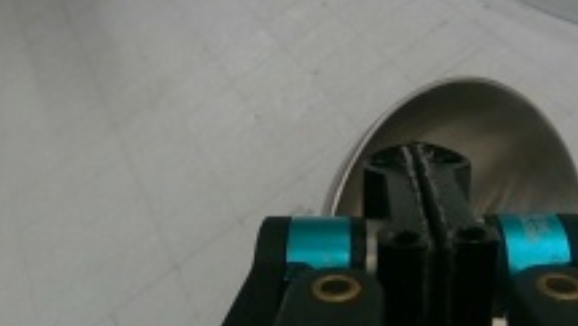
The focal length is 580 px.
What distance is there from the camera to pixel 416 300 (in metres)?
0.077

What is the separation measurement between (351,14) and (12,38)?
0.637 ft

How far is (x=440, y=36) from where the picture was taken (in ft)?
0.636

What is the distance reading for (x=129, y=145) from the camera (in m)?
0.227

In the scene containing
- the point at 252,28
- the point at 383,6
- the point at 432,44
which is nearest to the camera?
the point at 432,44

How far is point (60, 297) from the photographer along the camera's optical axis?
7.73 inches

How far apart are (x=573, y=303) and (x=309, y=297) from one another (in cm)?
3.1

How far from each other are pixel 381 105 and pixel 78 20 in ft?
0.606

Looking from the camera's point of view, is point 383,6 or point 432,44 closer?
point 432,44

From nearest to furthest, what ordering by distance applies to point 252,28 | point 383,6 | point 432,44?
1. point 432,44
2. point 383,6
3. point 252,28

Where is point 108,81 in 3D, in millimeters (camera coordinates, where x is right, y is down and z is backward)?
(-76, -35, -259)

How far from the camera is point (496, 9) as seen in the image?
0.191 metres

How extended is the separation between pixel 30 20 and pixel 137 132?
0.453ft

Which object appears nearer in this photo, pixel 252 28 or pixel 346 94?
pixel 346 94

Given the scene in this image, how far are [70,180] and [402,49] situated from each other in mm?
133

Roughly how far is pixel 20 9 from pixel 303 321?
32.6 centimetres

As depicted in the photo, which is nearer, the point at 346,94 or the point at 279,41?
the point at 346,94

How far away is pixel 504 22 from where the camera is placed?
18.6 cm

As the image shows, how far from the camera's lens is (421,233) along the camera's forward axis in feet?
0.260

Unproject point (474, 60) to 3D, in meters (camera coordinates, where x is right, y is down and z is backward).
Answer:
(0.060, -0.033, -0.181)

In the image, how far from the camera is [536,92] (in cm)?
16.5

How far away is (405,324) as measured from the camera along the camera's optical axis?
78 mm

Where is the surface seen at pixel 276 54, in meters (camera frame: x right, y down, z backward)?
(-0.004, -0.041, -0.223)
